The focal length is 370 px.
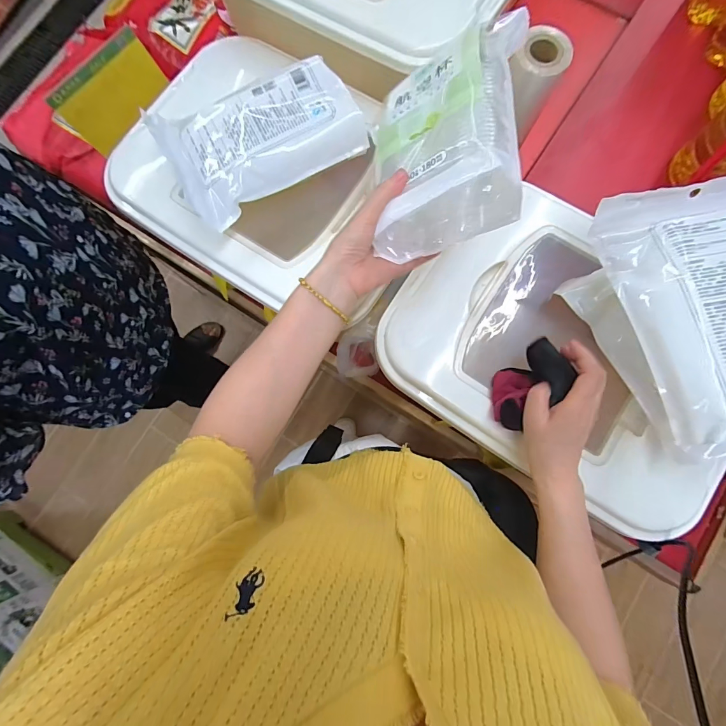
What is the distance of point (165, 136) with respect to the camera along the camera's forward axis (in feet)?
1.574

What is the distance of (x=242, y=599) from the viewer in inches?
7.95

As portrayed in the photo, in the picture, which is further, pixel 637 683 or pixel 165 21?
pixel 637 683

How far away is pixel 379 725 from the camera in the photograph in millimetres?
177

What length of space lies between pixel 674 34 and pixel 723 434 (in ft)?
2.379

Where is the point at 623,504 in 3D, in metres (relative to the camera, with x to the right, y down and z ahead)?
(0.313, 0.170, 0.449)

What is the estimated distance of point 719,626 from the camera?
1341mm

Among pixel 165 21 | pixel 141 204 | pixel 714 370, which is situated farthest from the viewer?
pixel 165 21

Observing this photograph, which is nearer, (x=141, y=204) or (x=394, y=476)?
(x=394, y=476)

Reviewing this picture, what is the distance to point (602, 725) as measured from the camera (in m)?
0.209

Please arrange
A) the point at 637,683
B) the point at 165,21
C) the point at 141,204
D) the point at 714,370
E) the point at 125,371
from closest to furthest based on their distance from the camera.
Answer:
the point at 714,370
the point at 141,204
the point at 125,371
the point at 165,21
the point at 637,683

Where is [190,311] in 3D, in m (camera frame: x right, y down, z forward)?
(-0.702, -0.208, 1.517)

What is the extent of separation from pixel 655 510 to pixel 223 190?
2.136 feet

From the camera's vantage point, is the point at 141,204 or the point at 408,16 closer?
the point at 408,16

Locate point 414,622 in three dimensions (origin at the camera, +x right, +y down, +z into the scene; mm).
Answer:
(32, 159, 229)

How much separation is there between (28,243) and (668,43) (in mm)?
992

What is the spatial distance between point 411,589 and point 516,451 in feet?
0.846

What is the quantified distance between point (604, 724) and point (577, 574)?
184 mm

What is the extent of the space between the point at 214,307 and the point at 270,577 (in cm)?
147.2

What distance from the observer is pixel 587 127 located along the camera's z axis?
63.9 centimetres

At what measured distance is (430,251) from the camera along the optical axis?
0.381 metres

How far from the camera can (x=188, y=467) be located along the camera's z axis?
12.22 inches

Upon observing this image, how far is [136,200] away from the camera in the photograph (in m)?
0.526
